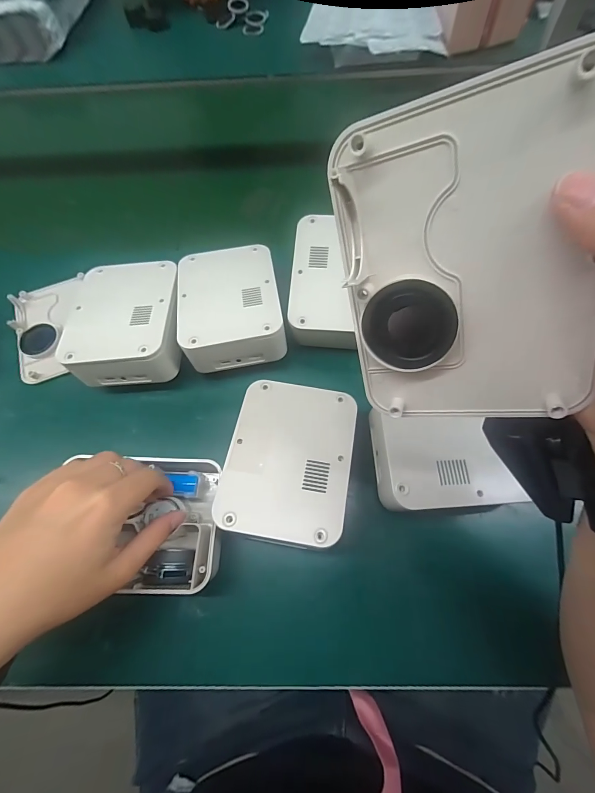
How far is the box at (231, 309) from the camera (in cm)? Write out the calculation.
Edge pixels: (231, 247), (231, 369)
Actual size: about 12.4 cm
Apparent size = 369 - 247 = 122 px
Focal length: about 340 px
Depth = focal length * actual size / apparent size = 340 * 12.4 / 122 = 34.6 cm
